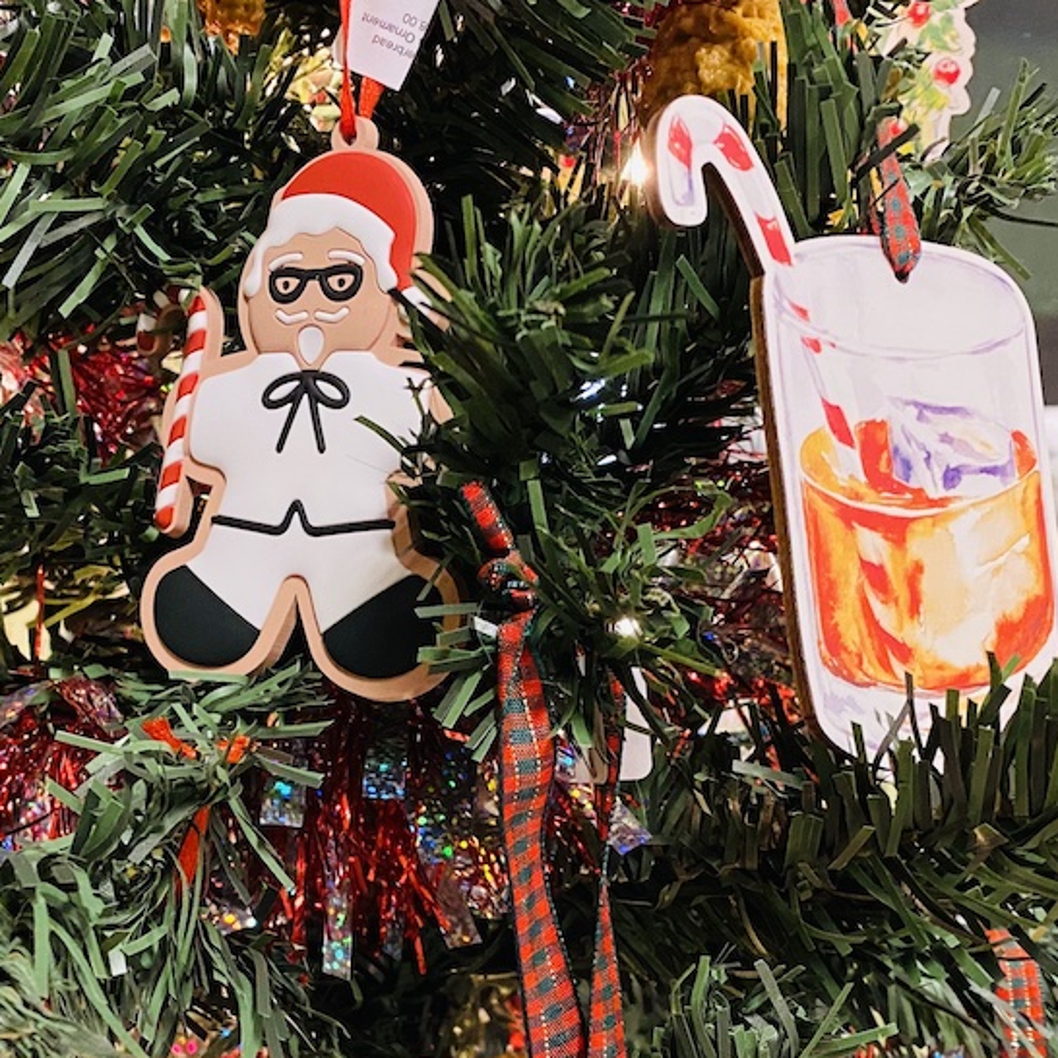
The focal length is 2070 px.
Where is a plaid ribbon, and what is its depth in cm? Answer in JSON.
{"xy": [528, 799], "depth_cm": 34.5}
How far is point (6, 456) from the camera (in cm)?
38.4
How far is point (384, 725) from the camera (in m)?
0.395
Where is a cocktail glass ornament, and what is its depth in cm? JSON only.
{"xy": [888, 446], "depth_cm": 37.0}
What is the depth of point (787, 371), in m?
0.357
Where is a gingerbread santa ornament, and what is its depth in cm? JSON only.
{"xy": [305, 444], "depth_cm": 35.4}
